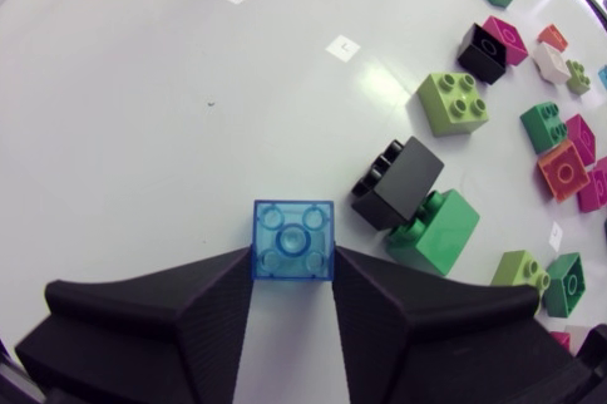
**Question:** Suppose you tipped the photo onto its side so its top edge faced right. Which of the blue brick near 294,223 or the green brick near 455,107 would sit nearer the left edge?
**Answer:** the blue brick

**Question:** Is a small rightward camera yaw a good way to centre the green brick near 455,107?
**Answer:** yes

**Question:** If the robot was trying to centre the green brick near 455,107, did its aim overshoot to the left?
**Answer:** yes

